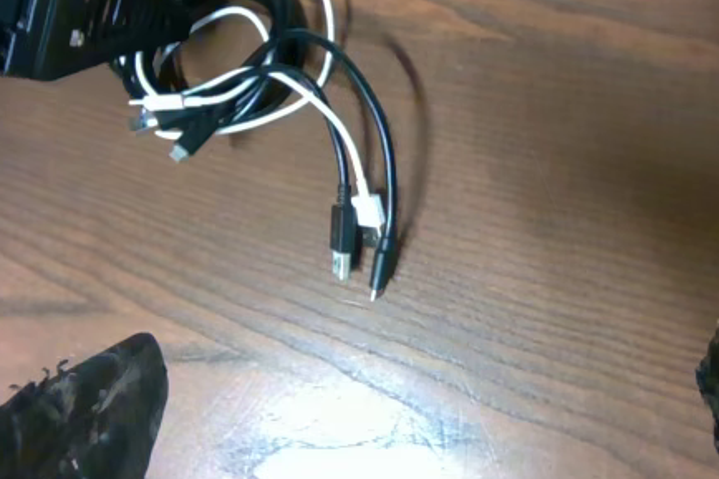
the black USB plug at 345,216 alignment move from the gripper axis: left: 4 cm and down: 4 cm
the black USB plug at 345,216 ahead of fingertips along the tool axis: 14 cm
